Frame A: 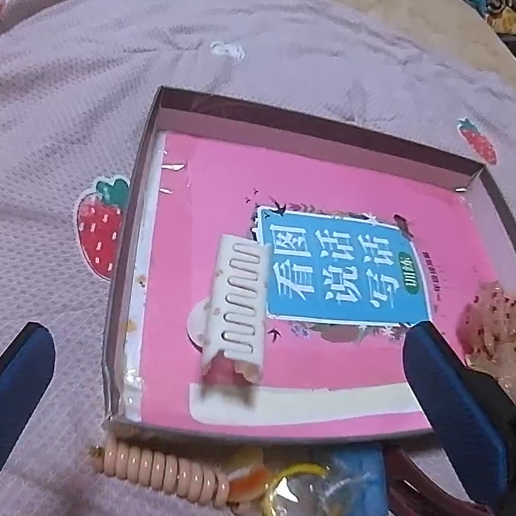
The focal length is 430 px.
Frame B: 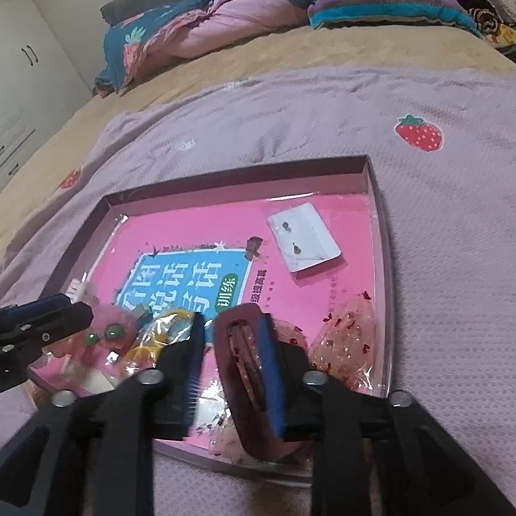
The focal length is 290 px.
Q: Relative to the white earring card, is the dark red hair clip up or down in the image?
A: Down
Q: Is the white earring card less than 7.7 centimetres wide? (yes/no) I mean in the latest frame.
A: Yes
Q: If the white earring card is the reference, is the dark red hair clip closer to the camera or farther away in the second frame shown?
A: Closer
